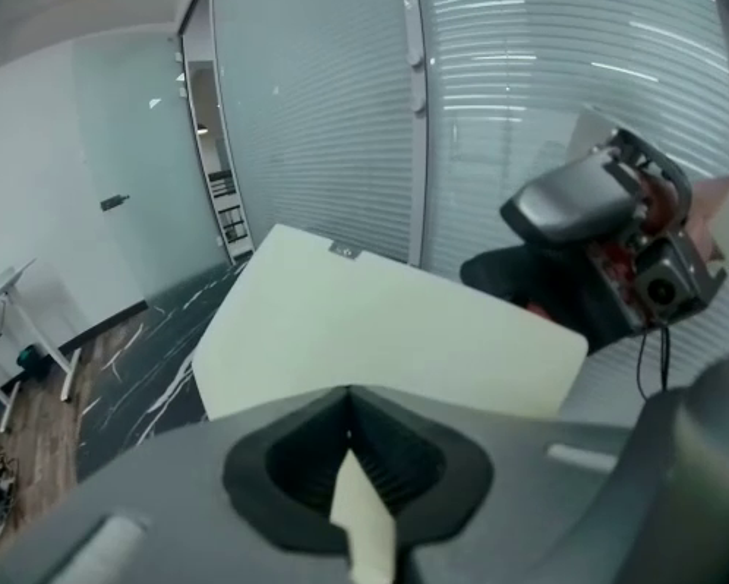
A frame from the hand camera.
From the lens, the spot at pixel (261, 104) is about 642 mm away.
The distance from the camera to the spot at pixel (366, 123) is 481 mm.
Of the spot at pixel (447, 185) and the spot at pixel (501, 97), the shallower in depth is the spot at pixel (501, 97).
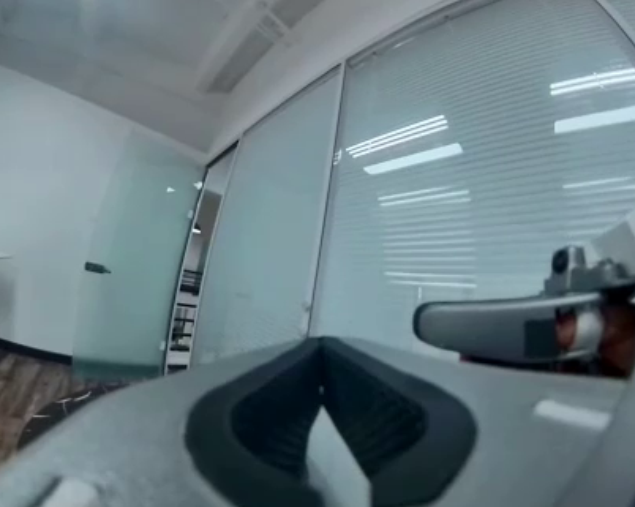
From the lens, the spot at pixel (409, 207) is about 673 mm away.
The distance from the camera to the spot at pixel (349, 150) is 874 mm.
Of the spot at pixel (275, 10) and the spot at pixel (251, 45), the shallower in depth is the spot at pixel (275, 10).
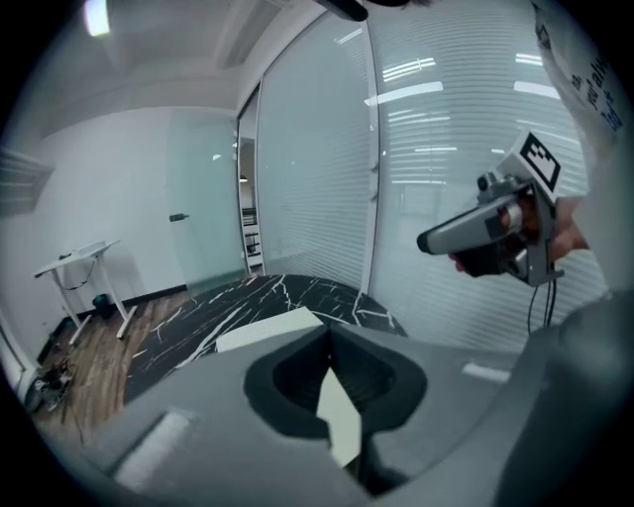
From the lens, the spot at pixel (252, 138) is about 1704 mm away.
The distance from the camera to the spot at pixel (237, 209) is 1854 mm.
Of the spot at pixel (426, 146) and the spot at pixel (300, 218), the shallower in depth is the spot at pixel (426, 146).
